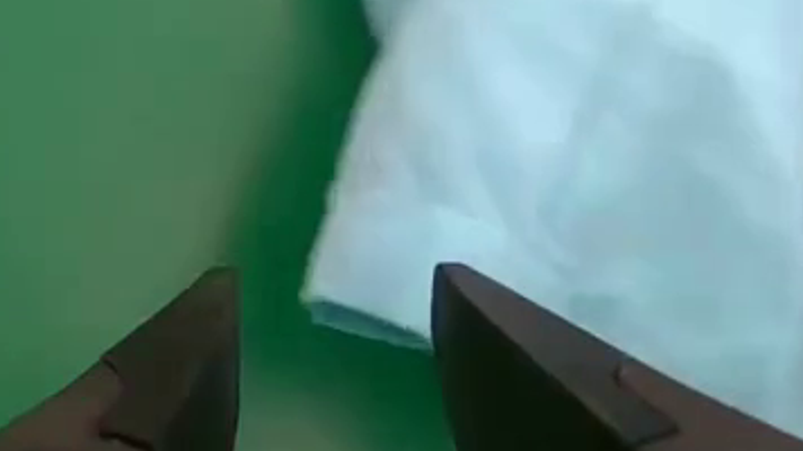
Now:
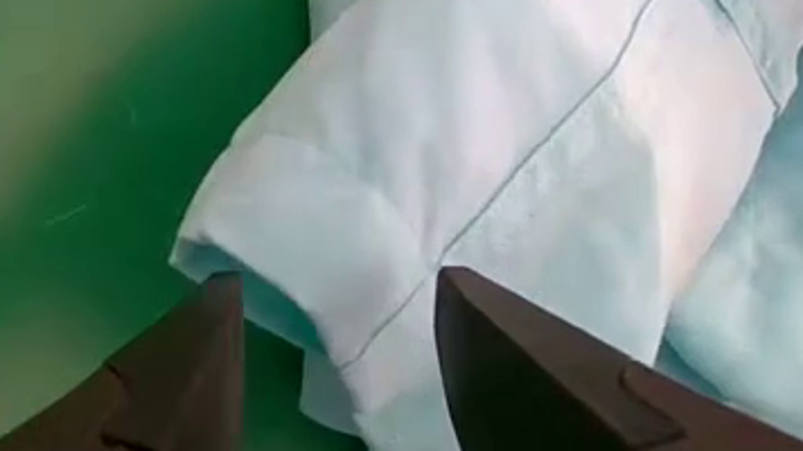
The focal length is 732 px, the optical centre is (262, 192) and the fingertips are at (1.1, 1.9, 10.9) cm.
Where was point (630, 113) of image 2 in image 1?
[684, 32]
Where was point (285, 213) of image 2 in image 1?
[369, 254]
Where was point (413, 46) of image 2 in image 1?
[433, 75]
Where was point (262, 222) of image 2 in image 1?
[353, 268]
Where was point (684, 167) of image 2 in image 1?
[776, 55]
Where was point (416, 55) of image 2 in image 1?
[438, 82]
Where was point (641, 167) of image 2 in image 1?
[718, 77]
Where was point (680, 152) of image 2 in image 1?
[763, 42]
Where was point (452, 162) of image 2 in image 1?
[510, 154]
